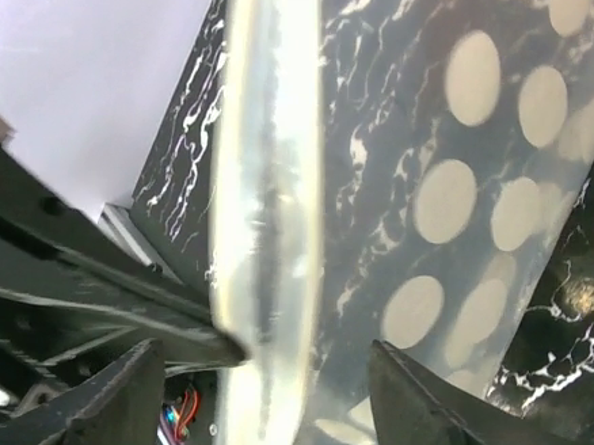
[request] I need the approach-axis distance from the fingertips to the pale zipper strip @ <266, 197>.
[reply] about 2.4 cm
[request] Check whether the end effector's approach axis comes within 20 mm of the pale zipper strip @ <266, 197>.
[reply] no
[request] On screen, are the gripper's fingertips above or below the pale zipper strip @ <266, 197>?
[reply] below
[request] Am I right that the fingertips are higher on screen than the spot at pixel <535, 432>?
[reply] yes
